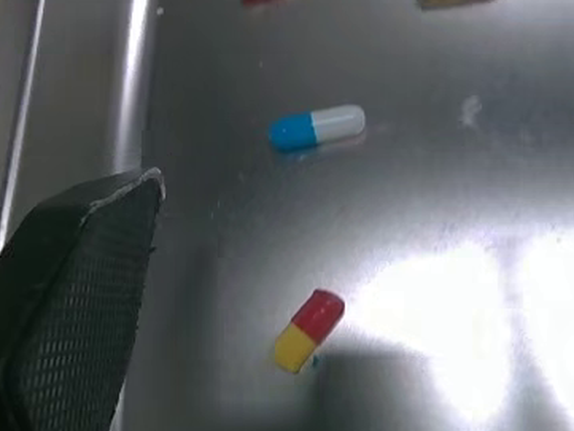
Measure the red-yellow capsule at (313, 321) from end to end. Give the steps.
Real span ≈ 1.8 cm
Opposite edges: (280, 367), (334, 294)
Span in pixels = sqrt((334 - 280)^2 + (367 - 294)^2) = 91 px
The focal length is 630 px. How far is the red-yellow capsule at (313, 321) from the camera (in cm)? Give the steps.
Depth = focal length * real span / span in pixels = 630 * 1.8 / 91 = 12.5 cm
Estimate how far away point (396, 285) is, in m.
0.131
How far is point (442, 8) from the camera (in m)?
0.157
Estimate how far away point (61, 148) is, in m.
0.139
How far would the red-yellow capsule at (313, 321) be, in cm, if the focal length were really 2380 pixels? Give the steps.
Depth = focal length * real span / span in pixels = 2380 * 1.8 / 91 = 47.1 cm
